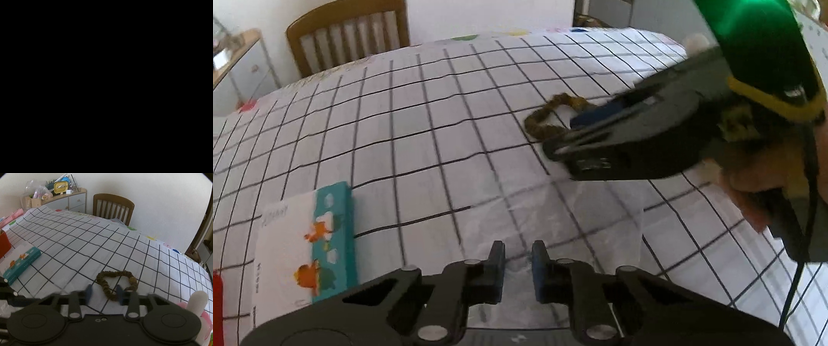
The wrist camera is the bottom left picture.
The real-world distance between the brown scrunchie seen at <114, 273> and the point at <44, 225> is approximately 0.327 meters.
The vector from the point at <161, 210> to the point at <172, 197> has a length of 0.177 meters.
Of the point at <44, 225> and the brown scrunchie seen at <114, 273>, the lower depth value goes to the brown scrunchie seen at <114, 273>.
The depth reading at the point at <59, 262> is 0.201 meters.
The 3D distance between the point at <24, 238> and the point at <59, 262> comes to 0.205 meters.
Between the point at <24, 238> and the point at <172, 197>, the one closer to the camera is the point at <24, 238>.
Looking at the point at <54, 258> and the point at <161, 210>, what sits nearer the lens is the point at <54, 258>.
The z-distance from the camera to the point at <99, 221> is 0.354 meters.
